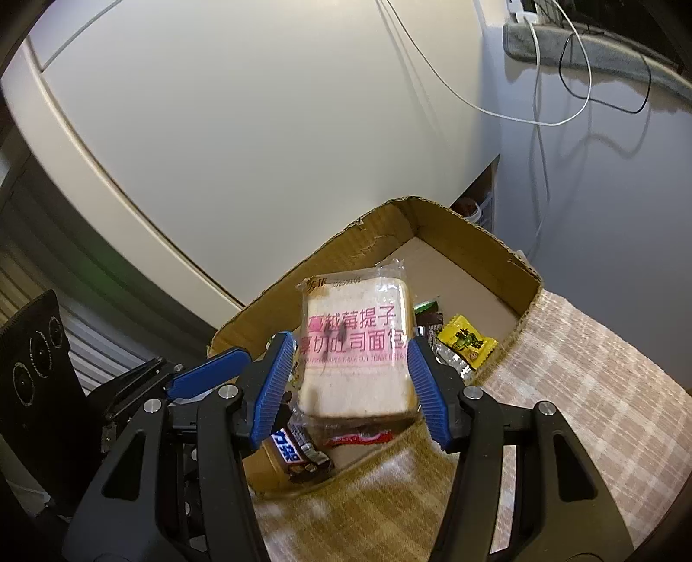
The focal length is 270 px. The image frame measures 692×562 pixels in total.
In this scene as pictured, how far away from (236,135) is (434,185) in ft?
1.087

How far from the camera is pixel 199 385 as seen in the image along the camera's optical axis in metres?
0.133

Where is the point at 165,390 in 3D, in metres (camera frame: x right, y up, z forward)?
(-0.112, -0.072, 0.123)

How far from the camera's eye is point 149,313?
1.130 ft

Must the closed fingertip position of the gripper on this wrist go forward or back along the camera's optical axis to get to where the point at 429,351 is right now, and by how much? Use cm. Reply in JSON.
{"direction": "back", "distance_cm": 2.7}

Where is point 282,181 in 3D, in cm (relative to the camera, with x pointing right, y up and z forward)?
(-6.9, 9.7, 26.4)

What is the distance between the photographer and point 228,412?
0.213 ft

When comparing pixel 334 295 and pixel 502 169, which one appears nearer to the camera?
pixel 334 295

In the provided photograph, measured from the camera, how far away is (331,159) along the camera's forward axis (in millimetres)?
287

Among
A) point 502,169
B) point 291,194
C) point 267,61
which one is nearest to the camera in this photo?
point 267,61

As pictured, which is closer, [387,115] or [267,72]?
[267,72]

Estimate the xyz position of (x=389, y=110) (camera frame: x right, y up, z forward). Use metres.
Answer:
(0.054, 0.210, 0.297)

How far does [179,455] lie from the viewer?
56 mm

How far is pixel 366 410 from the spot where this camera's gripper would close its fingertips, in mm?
53

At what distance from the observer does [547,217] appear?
0.529 metres

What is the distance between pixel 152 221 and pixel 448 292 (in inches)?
11.30

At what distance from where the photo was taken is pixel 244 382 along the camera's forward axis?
0.081m

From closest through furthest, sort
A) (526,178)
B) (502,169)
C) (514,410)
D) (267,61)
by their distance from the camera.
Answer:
(514,410) → (267,61) → (526,178) → (502,169)

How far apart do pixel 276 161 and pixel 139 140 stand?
14.1cm

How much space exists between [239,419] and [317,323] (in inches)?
4.87

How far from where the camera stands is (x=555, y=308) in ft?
0.611

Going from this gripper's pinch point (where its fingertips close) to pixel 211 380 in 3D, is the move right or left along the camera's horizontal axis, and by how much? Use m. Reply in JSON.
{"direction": "left", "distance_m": 0.084}

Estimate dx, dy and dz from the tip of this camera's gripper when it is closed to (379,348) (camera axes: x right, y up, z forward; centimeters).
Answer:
(1.9, -1.1, 3.5)

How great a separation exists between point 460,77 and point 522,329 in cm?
41.0

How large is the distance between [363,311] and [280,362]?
0.090 m

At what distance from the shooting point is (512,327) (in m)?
0.191

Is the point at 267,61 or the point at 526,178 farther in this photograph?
the point at 526,178
